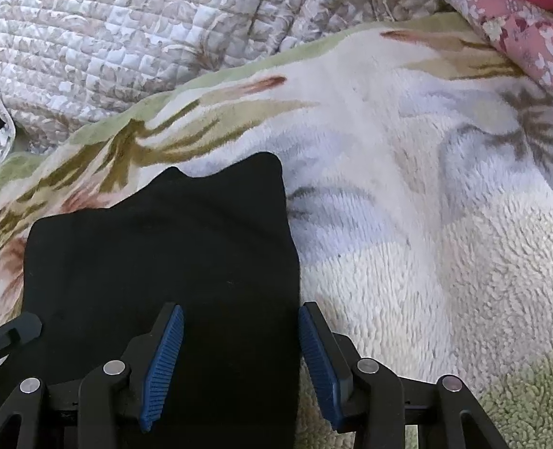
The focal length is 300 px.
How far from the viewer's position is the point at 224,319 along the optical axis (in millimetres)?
120

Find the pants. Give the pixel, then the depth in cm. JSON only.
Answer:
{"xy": [167, 259], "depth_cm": 14.3}

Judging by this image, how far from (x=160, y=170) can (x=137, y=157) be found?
85 mm

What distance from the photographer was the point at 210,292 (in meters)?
0.129

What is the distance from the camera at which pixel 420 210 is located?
0.151 m

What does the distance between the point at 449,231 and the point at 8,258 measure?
18.59 inches

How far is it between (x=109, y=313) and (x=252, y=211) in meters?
0.094

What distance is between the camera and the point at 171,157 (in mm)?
274

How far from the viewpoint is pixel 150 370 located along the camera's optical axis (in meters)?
0.072

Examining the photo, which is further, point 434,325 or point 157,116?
point 157,116

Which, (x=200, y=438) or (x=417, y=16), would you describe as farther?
(x=417, y=16)

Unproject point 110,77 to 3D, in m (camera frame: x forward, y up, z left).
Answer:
(0.404, 0.260, 0.275)

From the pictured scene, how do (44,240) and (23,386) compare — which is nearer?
(23,386)

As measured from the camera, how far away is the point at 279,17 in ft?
1.179

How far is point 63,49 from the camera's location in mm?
369

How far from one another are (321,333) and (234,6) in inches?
16.89

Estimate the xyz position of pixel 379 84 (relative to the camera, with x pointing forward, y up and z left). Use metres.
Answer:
(0.218, 0.116, -0.089)

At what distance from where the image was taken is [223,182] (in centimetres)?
17.1
